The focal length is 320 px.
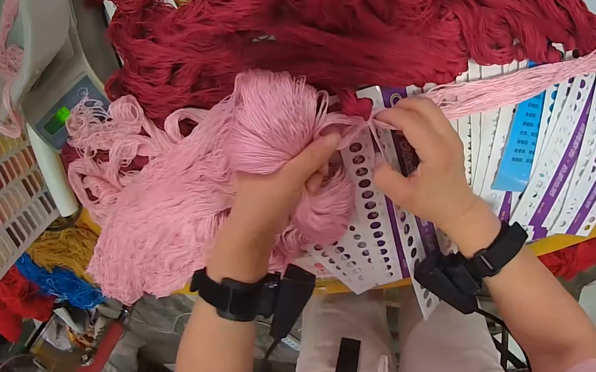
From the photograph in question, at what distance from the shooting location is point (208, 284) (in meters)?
0.253

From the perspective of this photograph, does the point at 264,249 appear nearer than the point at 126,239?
Yes

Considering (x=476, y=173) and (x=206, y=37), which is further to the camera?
(x=476, y=173)

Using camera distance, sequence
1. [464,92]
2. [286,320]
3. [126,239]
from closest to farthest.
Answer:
[464,92], [286,320], [126,239]

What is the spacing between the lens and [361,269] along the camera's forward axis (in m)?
0.381

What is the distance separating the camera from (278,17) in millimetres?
239

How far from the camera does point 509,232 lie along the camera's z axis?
23.3 cm

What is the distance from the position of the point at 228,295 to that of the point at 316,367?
0.292 m

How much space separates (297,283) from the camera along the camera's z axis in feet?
0.900

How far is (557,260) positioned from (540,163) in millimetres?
402

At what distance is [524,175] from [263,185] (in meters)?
0.259

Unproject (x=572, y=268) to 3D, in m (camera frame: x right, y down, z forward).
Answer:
(0.567, 0.206, 0.484)

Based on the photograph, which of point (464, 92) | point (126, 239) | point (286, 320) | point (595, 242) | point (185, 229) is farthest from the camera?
point (595, 242)

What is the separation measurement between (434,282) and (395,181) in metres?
0.103

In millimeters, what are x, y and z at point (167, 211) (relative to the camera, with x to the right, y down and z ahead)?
(-149, 31, 341)

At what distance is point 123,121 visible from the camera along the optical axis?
0.898 feet

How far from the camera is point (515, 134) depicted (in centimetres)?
25.2

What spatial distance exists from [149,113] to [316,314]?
16.37 inches

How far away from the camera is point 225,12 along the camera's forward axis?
21.0 cm

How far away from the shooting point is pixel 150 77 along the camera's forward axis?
10.46 inches

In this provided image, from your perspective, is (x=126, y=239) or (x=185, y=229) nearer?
(x=185, y=229)

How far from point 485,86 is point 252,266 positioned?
0.248 meters

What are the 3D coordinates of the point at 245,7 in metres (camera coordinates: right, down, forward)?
(-0.044, -0.127, 0.208)
